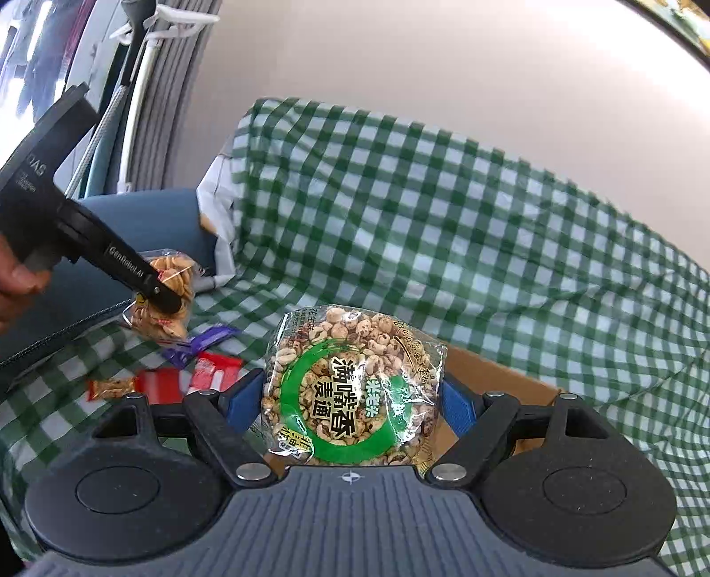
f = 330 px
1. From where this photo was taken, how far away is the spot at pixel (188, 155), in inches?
37.1
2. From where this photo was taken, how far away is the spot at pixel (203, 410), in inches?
3.2
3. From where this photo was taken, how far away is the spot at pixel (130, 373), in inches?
13.6
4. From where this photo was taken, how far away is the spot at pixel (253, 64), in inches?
31.3
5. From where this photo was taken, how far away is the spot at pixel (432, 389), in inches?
4.9
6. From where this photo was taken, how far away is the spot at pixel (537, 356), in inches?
22.0
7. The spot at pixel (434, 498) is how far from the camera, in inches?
2.0
